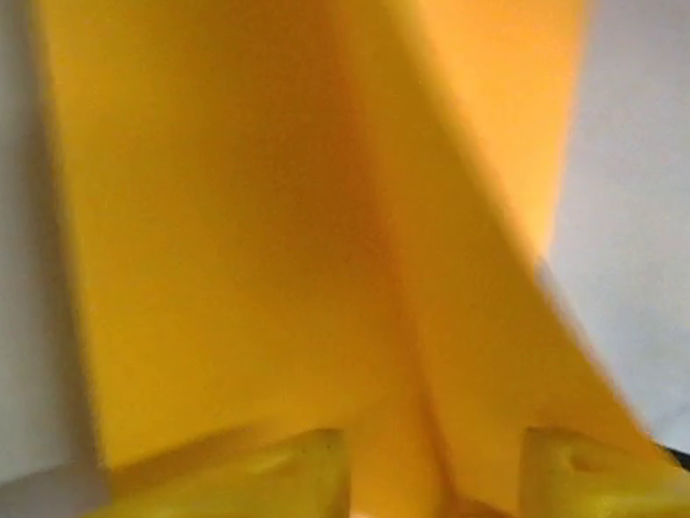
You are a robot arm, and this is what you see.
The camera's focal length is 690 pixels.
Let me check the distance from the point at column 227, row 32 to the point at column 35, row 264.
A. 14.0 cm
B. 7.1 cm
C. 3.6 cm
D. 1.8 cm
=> C
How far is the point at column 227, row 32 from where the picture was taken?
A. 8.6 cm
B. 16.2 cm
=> A
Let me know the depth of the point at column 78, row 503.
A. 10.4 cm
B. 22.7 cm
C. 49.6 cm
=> A
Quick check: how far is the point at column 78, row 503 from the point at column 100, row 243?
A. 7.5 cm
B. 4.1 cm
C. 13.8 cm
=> B
